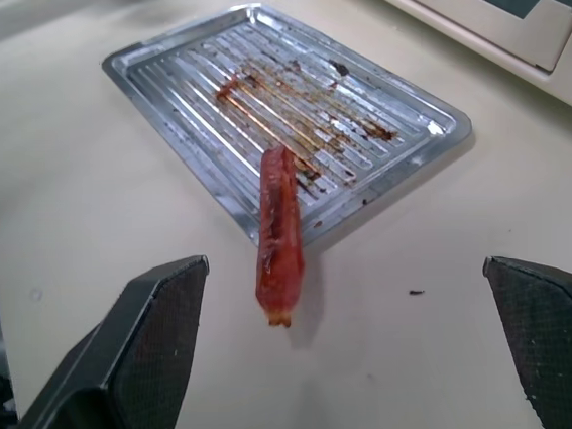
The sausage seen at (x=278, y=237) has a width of 18 mm.
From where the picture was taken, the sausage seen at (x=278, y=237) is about 165 mm away.
